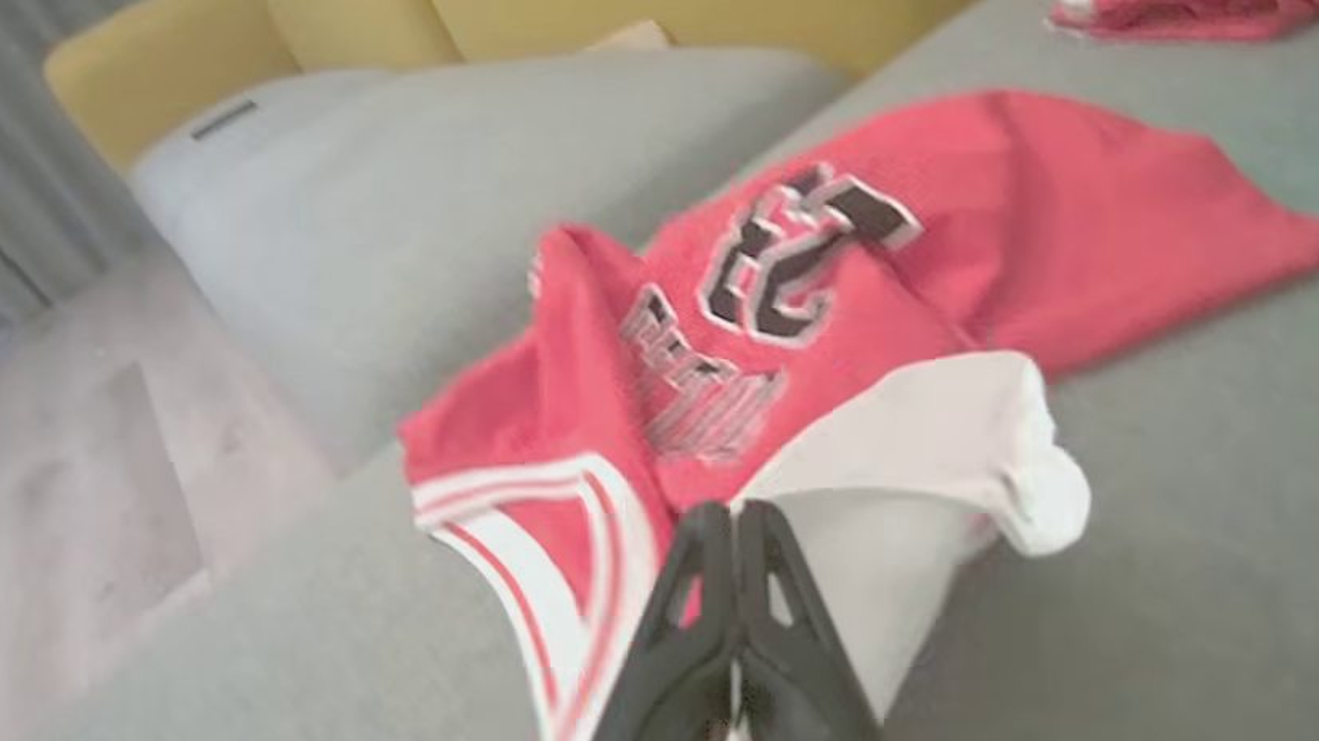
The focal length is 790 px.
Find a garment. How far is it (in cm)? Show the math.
Position in the image: (1005, 220)
Endpoints: (471, 564), (1228, 162)
Apparent size = √((1228 - 471)² + (564 - 162)²) = 857 px
Real size ≈ 31.9 cm
Depth = focal length × real size / apparent size = 790 × 31.9 / 857 = 29.4 cm
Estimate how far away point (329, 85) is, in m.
1.635
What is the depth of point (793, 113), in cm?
72.2
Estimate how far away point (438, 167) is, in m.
0.782
